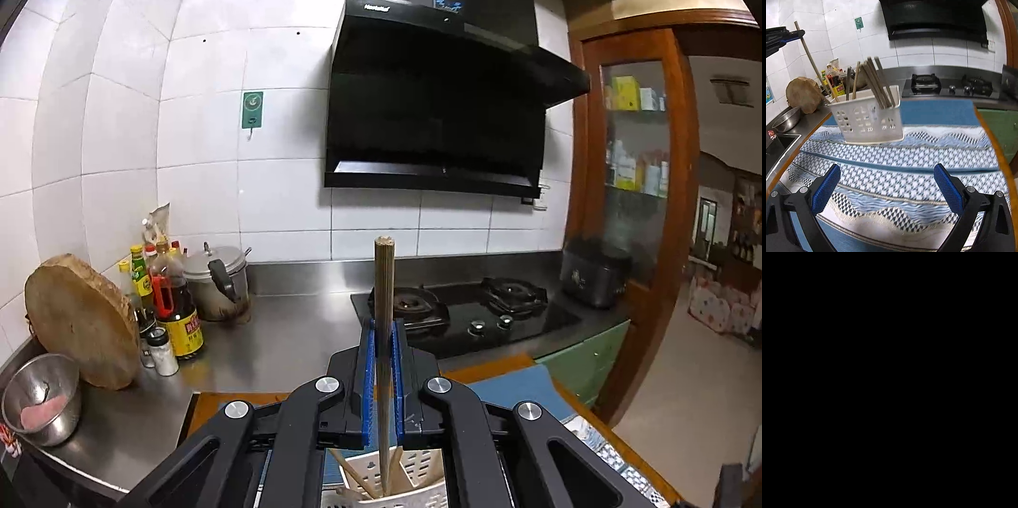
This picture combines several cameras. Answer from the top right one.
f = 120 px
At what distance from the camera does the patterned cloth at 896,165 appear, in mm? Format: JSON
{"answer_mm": 273}

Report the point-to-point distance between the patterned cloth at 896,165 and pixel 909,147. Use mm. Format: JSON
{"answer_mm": 66}

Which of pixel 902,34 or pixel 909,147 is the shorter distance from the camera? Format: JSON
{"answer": "pixel 909,147"}

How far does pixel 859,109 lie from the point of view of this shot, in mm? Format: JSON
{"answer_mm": 286}

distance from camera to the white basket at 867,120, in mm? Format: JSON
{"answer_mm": 305}

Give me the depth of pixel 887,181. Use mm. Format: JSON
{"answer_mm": 241}

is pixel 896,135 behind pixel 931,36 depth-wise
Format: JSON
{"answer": false}

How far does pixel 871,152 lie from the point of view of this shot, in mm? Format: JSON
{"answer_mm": 323}

